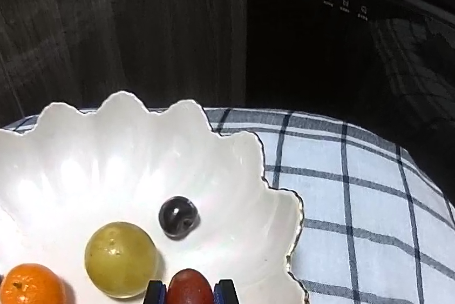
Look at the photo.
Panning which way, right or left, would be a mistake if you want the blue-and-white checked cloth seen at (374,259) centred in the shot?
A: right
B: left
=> B
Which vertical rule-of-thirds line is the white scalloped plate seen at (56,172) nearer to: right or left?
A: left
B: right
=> A
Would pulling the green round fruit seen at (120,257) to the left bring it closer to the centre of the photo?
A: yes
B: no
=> B
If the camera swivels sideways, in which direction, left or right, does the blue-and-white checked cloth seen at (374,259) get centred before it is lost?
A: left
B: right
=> B
